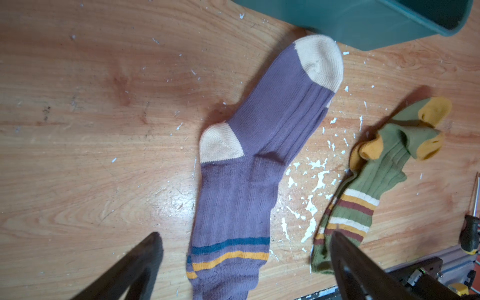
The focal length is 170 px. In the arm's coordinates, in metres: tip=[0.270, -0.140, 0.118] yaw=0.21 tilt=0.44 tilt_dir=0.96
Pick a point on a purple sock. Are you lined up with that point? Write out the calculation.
Purple sock: at (250, 146)
Spot straight below the gripper: (214, 182)
Gap right in the picture ~ 0.044 m
Gap up in the picture ~ 0.033 m
Picture right, in the arm's axes = (cos(yaw), sin(yaw)) = (cos(0.21), sin(0.21)) = (0.978, 0.208)
Picture up, in the arm's axes = (-sin(yaw), cos(yaw)) = (-0.208, 0.978)
Move = gap right * picture right + gap up * picture up = 0.044 * (0.978, 0.208) + 0.033 * (-0.208, 0.978) = (0.036, 0.041) m
Target = tip + move = (0.270, -0.140) + (0.036, 0.041) = (0.306, -0.099) m
Length of the move = sqrt(0.036**2 + 0.041**2) = 0.055 m
Lined up (within 0.02 m)? 0.055 >= 0.02, so no
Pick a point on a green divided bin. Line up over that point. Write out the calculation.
Green divided bin: at (369, 24)
Spot straight below the gripper: (214, 182)
Gap right in the picture ~ 0.146 m
Gap up in the picture ~ 0.145 m
Picture right, in the arm's axes = (cos(yaw), sin(yaw)) = (cos(0.21), sin(0.21)) = (0.978, 0.208)
Picture up, in the arm's axes = (-sin(yaw), cos(yaw)) = (-0.208, 0.978)
Move = gap right * picture right + gap up * picture up = 0.146 * (0.978, 0.208) + 0.145 * (-0.208, 0.978) = (0.113, 0.172) m
Target = tip + move = (0.270, -0.140) + (0.113, 0.172) = (0.383, 0.032) m
Length of the move = sqrt(0.113**2 + 0.172**2) = 0.206 m
Already lined up (within 0.02 m)? 0.206 >= 0.02, so no
